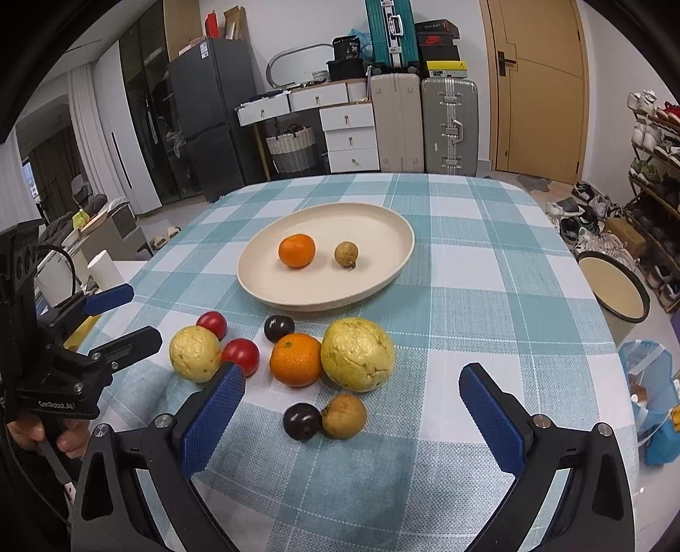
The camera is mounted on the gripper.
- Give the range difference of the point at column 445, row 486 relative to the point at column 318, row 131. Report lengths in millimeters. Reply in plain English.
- That's about -1639 millimetres.
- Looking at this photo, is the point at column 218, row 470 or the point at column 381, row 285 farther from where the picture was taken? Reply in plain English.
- My answer is the point at column 381, row 285.
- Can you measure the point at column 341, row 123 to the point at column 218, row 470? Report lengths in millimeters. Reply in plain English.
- They're about 1961 millimetres apart.
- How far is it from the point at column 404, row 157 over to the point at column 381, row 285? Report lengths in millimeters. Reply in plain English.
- Somewhere around 1750 millimetres.
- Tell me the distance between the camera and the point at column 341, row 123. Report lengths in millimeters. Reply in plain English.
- Estimated at 1569 millimetres.
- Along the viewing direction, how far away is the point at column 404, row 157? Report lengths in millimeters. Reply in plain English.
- That's 1654 millimetres.
